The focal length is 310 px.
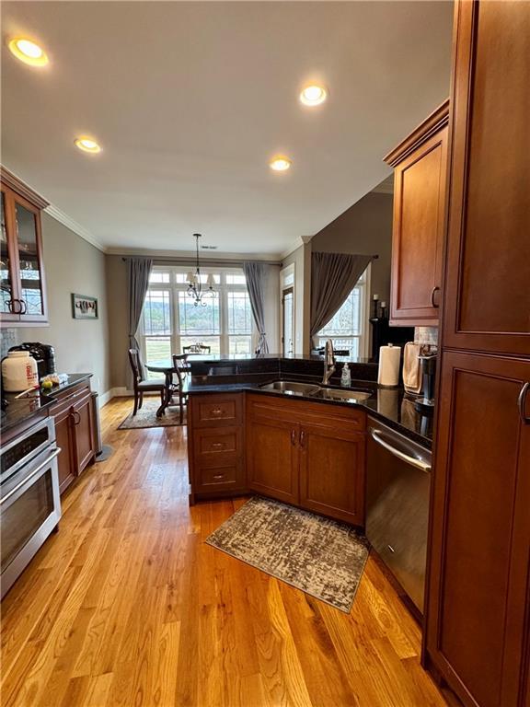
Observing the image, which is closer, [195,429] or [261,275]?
[195,429]

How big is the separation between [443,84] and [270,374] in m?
2.31

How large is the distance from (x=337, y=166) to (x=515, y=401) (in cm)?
256

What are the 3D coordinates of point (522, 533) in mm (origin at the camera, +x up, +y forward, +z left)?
(-493, 847, -704)

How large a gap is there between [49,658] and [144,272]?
5.51m

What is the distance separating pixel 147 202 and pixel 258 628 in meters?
3.90

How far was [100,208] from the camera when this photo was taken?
12.3ft

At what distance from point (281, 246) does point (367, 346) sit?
8.11ft

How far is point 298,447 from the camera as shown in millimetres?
2207

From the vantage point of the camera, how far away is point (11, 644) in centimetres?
138

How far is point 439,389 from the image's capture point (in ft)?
3.78

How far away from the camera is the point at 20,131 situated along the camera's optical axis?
2158mm

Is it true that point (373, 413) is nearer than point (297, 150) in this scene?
Yes

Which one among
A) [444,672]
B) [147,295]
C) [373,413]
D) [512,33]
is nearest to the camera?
[512,33]

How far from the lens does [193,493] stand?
244 cm

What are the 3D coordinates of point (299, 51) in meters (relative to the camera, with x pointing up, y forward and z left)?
(1.51, 1.55, -0.17)

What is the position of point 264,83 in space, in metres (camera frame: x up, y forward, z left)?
(1.53, 1.75, 0.00)

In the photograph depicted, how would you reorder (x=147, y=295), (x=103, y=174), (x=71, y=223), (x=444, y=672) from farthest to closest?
1. (x=147, y=295)
2. (x=71, y=223)
3. (x=103, y=174)
4. (x=444, y=672)

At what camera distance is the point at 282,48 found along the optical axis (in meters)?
1.53

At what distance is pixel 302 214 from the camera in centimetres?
399

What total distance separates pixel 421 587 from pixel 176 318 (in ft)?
18.7

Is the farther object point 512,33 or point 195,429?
point 195,429

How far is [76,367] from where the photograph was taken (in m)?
4.32
